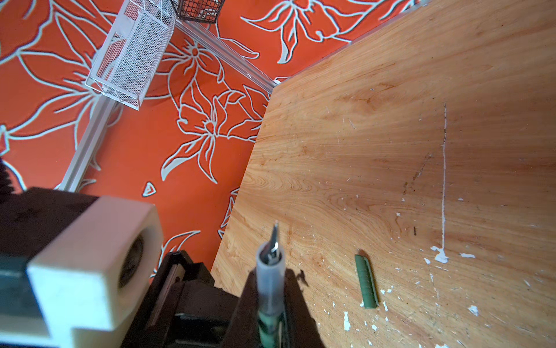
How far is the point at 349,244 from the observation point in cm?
29.1

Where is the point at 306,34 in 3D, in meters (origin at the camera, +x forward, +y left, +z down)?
(0.505, -0.090, -0.326)

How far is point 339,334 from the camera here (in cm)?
25.9

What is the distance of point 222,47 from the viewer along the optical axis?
65.7cm

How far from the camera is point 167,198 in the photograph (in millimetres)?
612

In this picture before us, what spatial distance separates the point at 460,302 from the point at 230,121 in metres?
0.677

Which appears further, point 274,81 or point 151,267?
point 274,81

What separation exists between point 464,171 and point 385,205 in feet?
0.295

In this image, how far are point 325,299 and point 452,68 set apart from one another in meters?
0.348

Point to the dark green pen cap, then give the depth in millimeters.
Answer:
[365,281], 246 millimeters

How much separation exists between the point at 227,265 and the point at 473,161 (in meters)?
0.565

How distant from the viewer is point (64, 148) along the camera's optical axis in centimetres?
49.0

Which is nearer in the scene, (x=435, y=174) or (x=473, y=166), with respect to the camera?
(x=473, y=166)

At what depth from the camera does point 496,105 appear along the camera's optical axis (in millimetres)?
209

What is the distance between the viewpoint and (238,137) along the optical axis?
28.54 inches

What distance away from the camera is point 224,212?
0.708 meters

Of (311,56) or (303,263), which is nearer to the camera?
(303,263)

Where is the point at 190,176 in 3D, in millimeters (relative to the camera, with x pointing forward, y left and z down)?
(644, 269, 25)
